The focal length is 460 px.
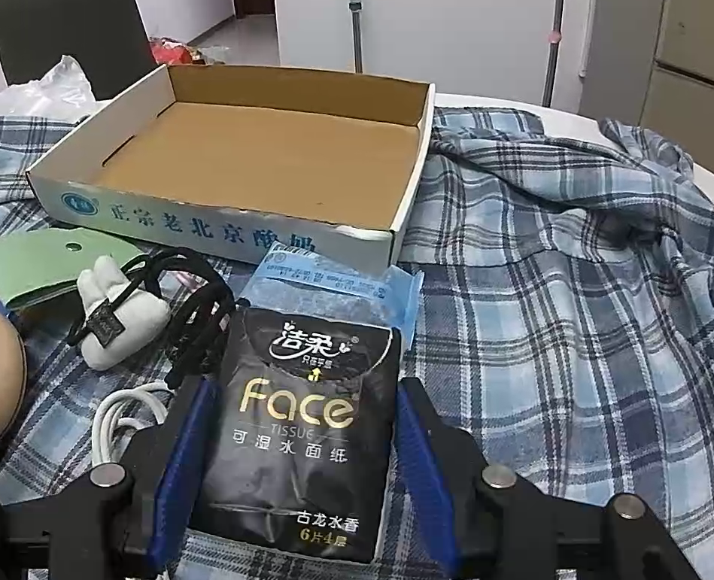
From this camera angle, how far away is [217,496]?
0.318ft

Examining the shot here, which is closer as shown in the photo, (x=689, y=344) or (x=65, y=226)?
(x=689, y=344)

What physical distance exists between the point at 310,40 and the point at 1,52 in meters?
0.887

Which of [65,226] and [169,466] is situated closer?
[169,466]

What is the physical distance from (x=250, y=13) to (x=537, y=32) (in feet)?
10.849

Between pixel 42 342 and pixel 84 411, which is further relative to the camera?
pixel 42 342

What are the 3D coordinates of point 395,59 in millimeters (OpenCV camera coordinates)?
(131, -685, 1260)

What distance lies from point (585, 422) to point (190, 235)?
0.716ft

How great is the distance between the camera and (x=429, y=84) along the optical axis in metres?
0.324

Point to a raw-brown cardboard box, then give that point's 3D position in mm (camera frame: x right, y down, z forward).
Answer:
(254,158), at (-73, -95, 318)

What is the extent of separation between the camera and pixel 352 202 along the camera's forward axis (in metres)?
0.284

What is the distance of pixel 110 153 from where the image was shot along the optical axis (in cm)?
31.5

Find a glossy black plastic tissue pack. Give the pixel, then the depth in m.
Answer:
(303, 429), 0.107 m

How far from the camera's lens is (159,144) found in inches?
13.06

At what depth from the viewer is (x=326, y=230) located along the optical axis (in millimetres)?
211

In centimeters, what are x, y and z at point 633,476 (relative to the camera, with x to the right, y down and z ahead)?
(11.9, 7.8, 15.8)

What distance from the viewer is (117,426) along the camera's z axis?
16.7 centimetres

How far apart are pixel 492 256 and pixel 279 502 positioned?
7.75 inches

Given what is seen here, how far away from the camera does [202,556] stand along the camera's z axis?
139 mm
